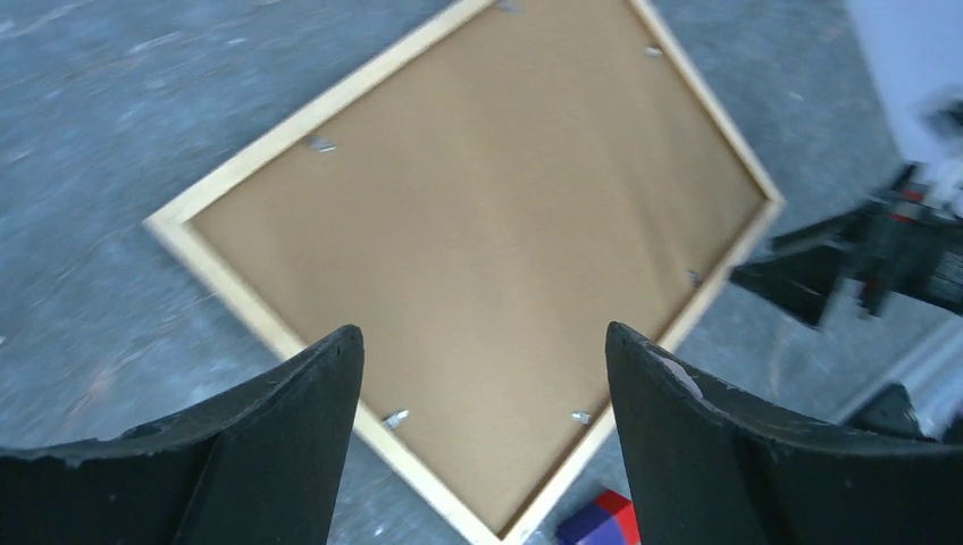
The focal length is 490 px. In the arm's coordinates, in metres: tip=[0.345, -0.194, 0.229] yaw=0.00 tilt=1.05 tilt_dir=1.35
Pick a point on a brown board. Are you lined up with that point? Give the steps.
Brown board: at (529, 190)
Going straight down, the gripper lands at: (379, 336)
Error right in the image ≈ 0.121 m
Error up in the image ≈ 0.120 m
Image right, in the arm's axes = (cos(yaw), sin(yaw)) = (cos(0.00), sin(0.00)) = (1.000, 0.000)
Image up, in the arm's axes = (-sin(yaw), cos(yaw)) = (0.000, 1.000)
Move = error right × image right + error up × image up = 0.121 × (1.000, 0.000) + 0.120 × (0.000, 1.000) = (0.121, 0.120) m
Goal = tip + move = (0.345, -0.194) + (0.121, 0.120) = (0.466, -0.074) m
Distance to move = √(0.121² + 0.120²) = 0.170 m
Lined up (within 0.02 m)? 0.170 ≥ 0.02, so no
